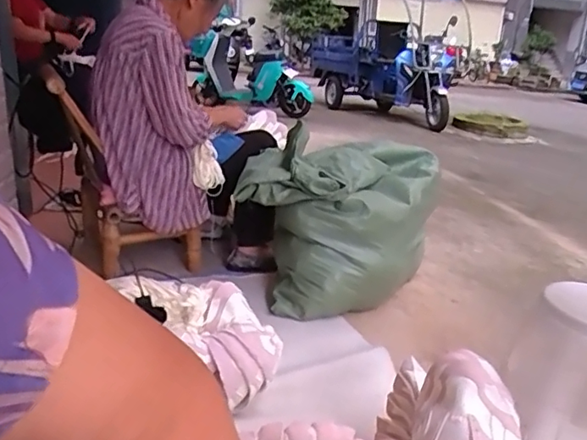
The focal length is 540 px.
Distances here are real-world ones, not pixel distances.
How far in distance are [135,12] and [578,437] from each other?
1427mm

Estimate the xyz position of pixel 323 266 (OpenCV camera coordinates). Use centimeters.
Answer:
(8.2, 12.8, 146.4)

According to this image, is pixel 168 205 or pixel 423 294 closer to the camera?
pixel 168 205

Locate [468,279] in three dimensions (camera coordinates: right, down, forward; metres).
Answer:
(0.623, 0.212, 1.870)

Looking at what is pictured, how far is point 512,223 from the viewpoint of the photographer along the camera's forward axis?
2670 millimetres

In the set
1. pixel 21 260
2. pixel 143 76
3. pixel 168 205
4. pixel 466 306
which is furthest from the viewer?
pixel 466 306

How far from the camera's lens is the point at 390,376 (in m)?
1.231

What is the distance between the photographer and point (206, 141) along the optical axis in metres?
1.548

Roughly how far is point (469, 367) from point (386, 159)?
105.0cm

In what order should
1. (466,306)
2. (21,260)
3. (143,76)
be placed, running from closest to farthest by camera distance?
(21,260) < (143,76) < (466,306)

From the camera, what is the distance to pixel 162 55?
1.384 m

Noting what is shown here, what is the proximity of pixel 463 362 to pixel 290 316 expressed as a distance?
2.523ft

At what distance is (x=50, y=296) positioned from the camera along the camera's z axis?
0.664ft

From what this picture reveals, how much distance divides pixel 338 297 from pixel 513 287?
2.318 ft

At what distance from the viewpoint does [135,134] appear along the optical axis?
1485 millimetres

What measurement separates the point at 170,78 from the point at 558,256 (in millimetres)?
1739

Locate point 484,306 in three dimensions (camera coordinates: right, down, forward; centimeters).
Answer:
(62.8, 28.5, 172.6)

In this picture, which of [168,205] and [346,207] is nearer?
[346,207]

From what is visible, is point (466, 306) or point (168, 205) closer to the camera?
point (168, 205)

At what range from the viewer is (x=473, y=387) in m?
0.747

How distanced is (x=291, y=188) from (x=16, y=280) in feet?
3.975

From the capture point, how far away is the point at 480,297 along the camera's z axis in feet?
5.861

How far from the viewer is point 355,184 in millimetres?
1560
